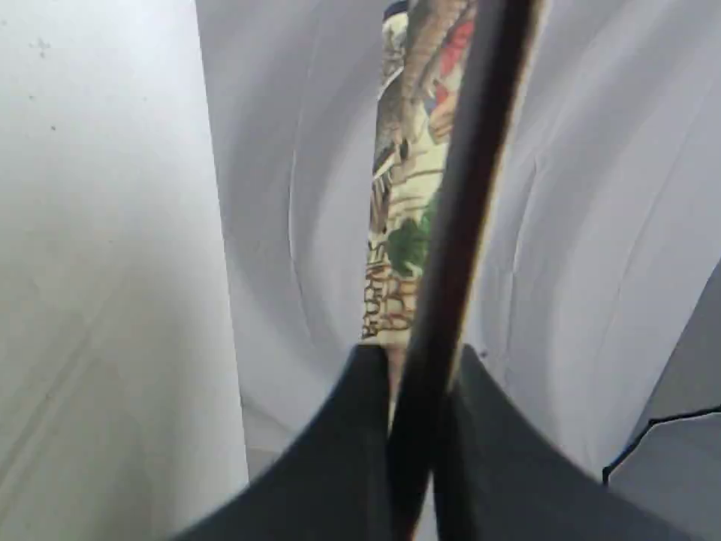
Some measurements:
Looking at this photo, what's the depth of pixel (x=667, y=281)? 152.2 cm
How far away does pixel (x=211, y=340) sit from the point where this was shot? 52.5 cm
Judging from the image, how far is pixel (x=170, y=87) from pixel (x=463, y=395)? 33.6 cm
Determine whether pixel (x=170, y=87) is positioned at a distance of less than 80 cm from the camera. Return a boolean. True
